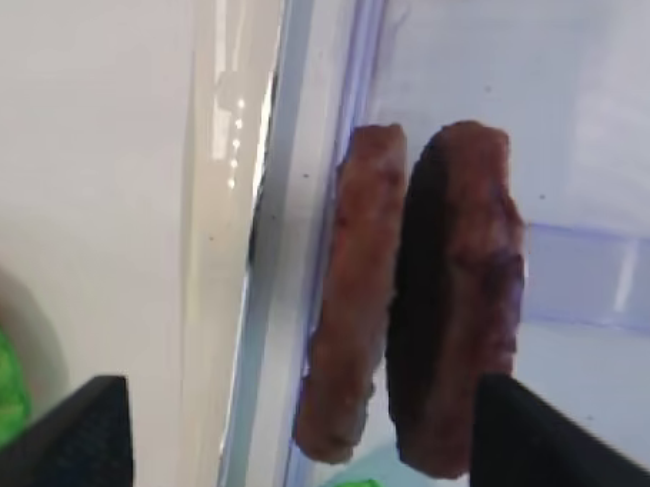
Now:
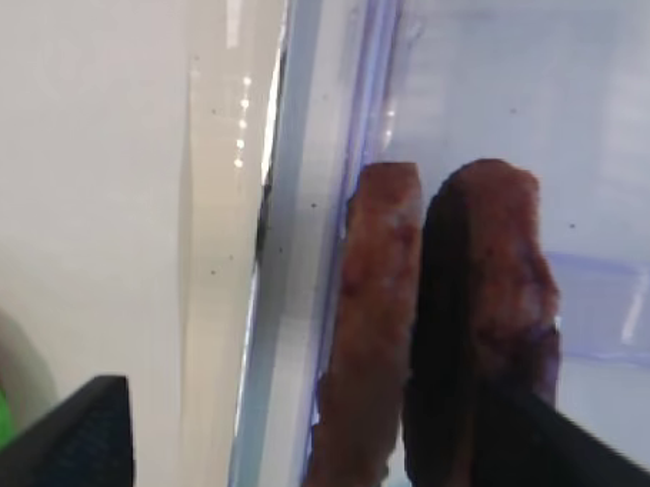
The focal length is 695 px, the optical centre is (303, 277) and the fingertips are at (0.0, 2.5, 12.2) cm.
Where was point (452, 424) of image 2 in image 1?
[431, 348]
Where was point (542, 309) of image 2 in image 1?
[509, 238]
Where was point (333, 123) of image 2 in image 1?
[325, 98]
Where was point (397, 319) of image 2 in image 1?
[384, 246]
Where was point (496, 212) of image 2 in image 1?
[471, 160]
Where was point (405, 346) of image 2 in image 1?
[390, 269]
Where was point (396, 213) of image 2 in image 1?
[383, 158]
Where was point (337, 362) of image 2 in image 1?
[329, 289]
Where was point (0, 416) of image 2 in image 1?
[12, 370]
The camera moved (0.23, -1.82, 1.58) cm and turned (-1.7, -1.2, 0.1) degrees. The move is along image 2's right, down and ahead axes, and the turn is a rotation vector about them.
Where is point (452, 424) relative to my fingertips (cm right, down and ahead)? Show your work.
In image 1: (431, 348)
Lens distortion: small
Corrected for the turn = (431, 348) rotated by (1.7, 1.2, -0.1) degrees = (446, 327)
Shift in y = 327 - 424 = -97 px
Pixels from centre = 327 - 277 = 50 px
Depth = (focal length × move down - pixels from centre × move ahead) / shift = (695 × (-1.82) - 50 × 1.58) / (-97) = (-1264.9 - 79) / (-97) = -1343.9 / (-97) = 13.9 cm
Right of the camera = (x - centre x) × depth / focal length = (452 - 303) × 13.9 / 695 = 3.0 cm
Down from the camera = (y - centre y) × depth / focal length = (424 - 277) × 13.9 / 695 = 2.9 cm
Offset = (right, down, depth) - fingertips = (3.0, 2.9, 13.9) - (0.0, 2.5, 12.2) = (3.0, 0.4, 1.7) cm
Between the fingers? maybe
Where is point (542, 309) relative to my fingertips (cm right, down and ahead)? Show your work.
In image 1: (509, 238)
Lens distortion: small
Corrected for the turn = (509, 238) rotated by (1.7, 1.2, -0.1) degrees = (525, 217)
Shift in y = 217 - 309 = -92 px
Pixels from centre = 217 - 277 = -60 px
Depth = (focal length × move down - pixels from centre × move ahead) / shift = (695 × (-1.82) - (-60) × 1.58) / (-92) = (-1264.9 - (-94.8)) / (-92) = -1170.1 / (-92) = 12.7 cm
Right of the camera = (x - centre x) × depth / focal length = (542 - 303) × 12.7 / 695 = 4.4 cm
Down from the camera = (y - centre y) × depth / focal length = (309 - 277) × 12.7 / 695 = 0.6 cm
Offset = (right, down, depth) - fingertips = (4.4, 0.6, 12.7) - (0.0, 2.5, 12.2) = (4.4, -1.9, 0.5) cm
Between the fingers? maybe
